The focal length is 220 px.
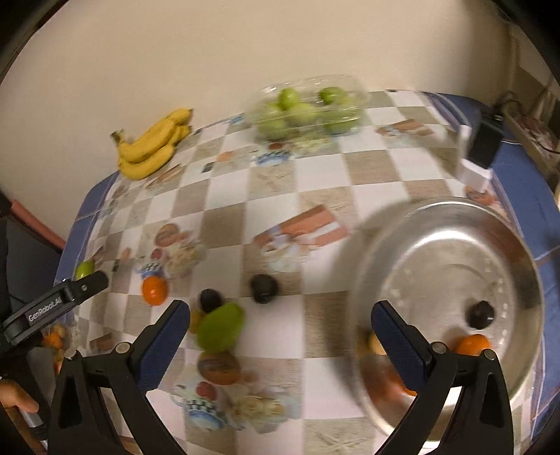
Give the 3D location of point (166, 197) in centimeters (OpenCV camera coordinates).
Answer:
(-19.8, -7.5, 33.5)

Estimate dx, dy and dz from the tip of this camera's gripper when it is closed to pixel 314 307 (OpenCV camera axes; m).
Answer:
(0.032, 0.026, 0.065)

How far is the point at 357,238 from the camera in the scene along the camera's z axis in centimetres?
21.1

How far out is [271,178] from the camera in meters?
0.281

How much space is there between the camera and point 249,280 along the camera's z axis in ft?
0.736

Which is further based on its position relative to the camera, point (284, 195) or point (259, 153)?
point (259, 153)

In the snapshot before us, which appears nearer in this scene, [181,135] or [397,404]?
[397,404]

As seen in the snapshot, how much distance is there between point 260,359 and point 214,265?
0.392 ft

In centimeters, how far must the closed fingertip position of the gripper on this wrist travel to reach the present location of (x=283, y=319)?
7.7

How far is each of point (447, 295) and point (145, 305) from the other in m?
0.364

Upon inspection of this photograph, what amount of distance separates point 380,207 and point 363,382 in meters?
0.178

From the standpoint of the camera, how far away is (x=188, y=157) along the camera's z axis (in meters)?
0.383

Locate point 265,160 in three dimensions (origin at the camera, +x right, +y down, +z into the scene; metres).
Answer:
(-0.020, -0.117, 0.301)

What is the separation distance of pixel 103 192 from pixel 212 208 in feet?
1.623

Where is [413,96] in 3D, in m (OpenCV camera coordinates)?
(0.270, -0.290, 0.295)

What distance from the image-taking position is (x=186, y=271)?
0.253m

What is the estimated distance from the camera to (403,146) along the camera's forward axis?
0.249 m

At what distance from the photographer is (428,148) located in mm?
236

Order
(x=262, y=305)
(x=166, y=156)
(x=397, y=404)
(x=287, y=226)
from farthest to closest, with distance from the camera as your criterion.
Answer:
1. (x=166, y=156)
2. (x=287, y=226)
3. (x=262, y=305)
4. (x=397, y=404)

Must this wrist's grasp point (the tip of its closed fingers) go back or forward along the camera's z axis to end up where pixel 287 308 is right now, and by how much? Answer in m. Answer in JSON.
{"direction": "forward", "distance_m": 0.071}

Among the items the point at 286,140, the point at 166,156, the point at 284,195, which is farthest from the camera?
the point at 166,156

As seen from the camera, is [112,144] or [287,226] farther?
[112,144]

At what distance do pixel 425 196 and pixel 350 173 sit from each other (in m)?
0.100

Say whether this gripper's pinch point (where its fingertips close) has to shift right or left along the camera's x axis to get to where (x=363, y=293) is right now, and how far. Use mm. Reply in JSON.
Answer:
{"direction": "right", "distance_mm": 67}

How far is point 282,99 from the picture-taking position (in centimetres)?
32.0

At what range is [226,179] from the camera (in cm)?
30.6

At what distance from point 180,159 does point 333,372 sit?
17.45 inches
